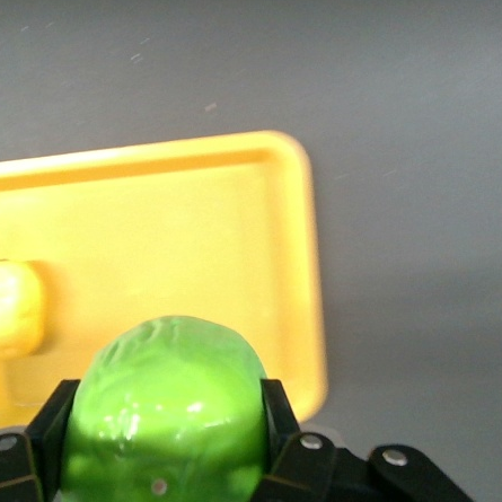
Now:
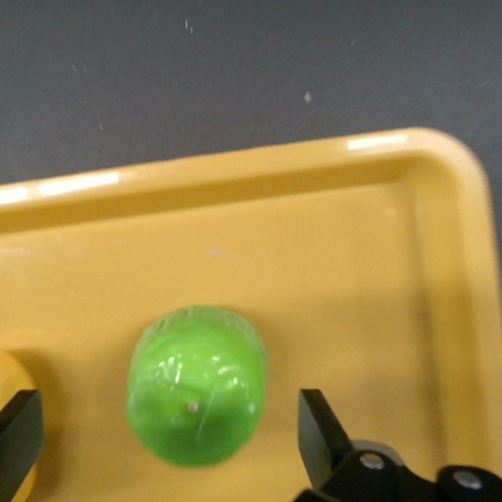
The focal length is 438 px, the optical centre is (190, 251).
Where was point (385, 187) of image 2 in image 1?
[255, 166]
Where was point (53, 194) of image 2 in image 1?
[51, 166]
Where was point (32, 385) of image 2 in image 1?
[40, 278]
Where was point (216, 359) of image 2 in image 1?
moved
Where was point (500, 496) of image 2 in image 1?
on the gripper
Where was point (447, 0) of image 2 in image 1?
[299, 47]
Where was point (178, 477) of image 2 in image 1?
hidden
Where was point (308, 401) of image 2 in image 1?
on the gripper
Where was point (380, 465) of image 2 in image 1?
on the gripper
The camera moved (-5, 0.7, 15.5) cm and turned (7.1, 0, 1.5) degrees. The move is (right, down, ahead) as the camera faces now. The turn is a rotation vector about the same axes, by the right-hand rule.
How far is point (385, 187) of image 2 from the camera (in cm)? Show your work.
Same point in image 1: (255, 166)
Lens distortion: small
Corrected for the turn = (255, 166) rotated by (-7.1, 0, -1.5) degrees = (252, 220)
Disparity in x = 252 - 385 = -133 px
Pixels from centre = 252 - 190 = 62 px
Depth = (focal length × move right - pixels from centre × move ahead) / disparity = (438 × (-5) - 62 × 15.5) / (-133) = (-2190 - 961) / (-133) = -3151 / (-133) = 23.7 cm
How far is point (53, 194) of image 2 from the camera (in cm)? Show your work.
Same point in image 1: (51, 166)
Lens distortion: small
Corrected for the turn = (51, 166) rotated by (-7.1, 0, -1.5) degrees = (52, 225)
Disparity in y = 225 - 194 = 31 px
Pixels from centre = 225 - 251 = -26 px
Depth = (focal length × move down - pixels from centre × move ahead) / disparity = (438 × 0.7 - (-26) × 15.5) / 31 = (306.6 - (-403)) / 31 = 709.6 / 31 = 22.9 cm
